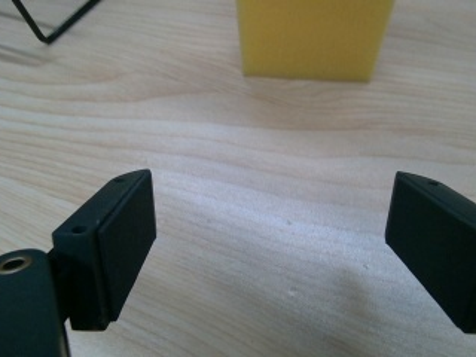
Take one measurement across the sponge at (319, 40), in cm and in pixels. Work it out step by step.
Real span ≈ 6.7 cm
Opposite edges: (240, 40), (381, 40)
Apparent span = 381 - 240 = 141 px
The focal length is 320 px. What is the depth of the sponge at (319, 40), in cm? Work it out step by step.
Distance from the camera = focal length · real span / apparent span = 320 · 6.7 / 141 = 15.2 cm
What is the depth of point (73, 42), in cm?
21.3
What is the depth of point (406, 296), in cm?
11.8
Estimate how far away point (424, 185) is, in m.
0.083
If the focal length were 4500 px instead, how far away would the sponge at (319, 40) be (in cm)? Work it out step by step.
Distance from the camera = focal length · real span / apparent span = 4500 · 6.7 / 141 = 213.8 cm
